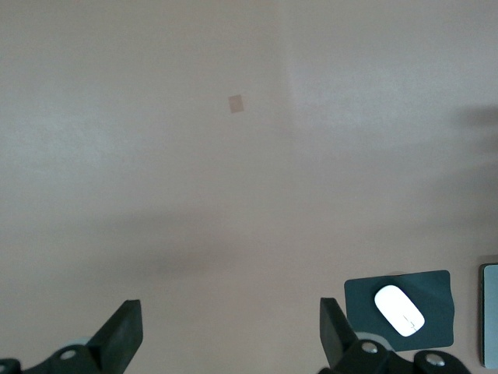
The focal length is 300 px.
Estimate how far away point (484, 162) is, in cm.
55.0
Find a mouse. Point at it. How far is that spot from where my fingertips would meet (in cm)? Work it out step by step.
Where the fingertips would meet: pixel (232, 304), depth ≈ 16.4 cm
Mouse: pixel (393, 303), depth ≈ 56.5 cm
Ahead = object depth - fingertip depth = 56.5 - 16.4 = 40.1 cm
Right of the fingertips ≈ 27.8 cm
Down from the fingertips ≈ 15.1 cm
Distance = sqrt(ahead^2 + right^2 + down^2) = sqrt(40.1^2 + 27.8^2 + 15.1^2) = 51.1 cm
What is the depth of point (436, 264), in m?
0.575
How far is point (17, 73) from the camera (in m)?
0.541
